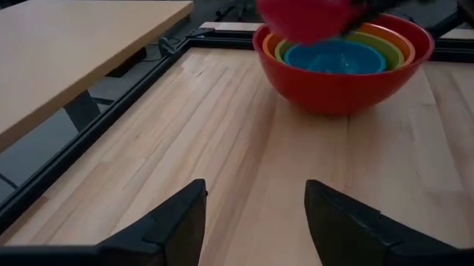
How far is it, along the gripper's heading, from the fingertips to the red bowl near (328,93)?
26.8 centimeters.
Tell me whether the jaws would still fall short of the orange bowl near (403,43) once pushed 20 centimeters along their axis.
Yes.
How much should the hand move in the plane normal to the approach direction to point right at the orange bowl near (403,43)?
Right by 24.8 centimeters / up by 6.5 centimeters.
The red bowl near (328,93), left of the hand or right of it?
Right.
